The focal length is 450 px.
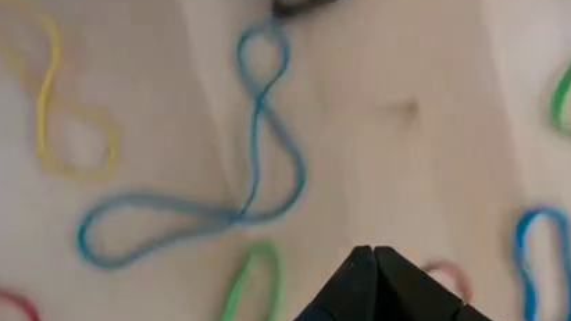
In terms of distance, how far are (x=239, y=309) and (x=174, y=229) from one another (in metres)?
0.044

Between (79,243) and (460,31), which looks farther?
(460,31)

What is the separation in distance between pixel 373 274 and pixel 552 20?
208 millimetres

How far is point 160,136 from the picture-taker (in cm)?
19.2

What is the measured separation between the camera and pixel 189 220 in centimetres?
19.2

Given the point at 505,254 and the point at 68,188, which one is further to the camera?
the point at 505,254

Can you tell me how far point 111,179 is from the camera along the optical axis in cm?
18.9

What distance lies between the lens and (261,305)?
0.638 feet

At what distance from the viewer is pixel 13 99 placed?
18.5cm

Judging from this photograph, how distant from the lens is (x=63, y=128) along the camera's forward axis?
0.187 metres

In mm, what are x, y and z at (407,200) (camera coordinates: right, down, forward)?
(58, 19, 207)

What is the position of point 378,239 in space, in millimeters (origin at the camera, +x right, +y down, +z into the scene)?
(44, 37, 204)

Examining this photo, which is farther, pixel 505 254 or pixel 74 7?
pixel 505 254

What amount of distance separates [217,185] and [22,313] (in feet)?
0.290

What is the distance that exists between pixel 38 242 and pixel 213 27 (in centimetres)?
11.1

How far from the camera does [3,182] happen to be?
183mm

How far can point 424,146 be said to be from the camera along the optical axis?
0.210 metres

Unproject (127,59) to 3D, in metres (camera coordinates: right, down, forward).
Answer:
(-0.063, -0.040, 0.192)

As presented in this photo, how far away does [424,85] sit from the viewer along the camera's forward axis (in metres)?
0.211

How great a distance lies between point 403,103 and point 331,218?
0.064m

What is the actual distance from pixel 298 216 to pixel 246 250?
0.088 ft
